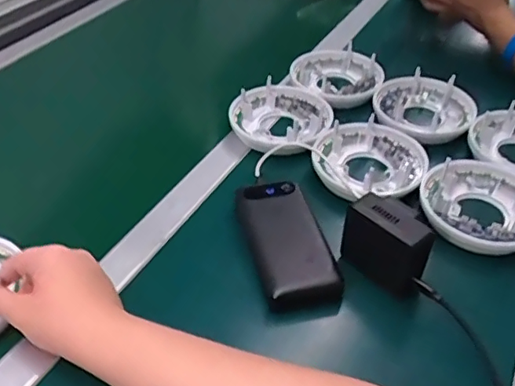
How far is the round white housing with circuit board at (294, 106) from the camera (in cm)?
72.5
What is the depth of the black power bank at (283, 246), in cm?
55.2
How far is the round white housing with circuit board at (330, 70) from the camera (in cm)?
79.6
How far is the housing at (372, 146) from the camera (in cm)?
65.7
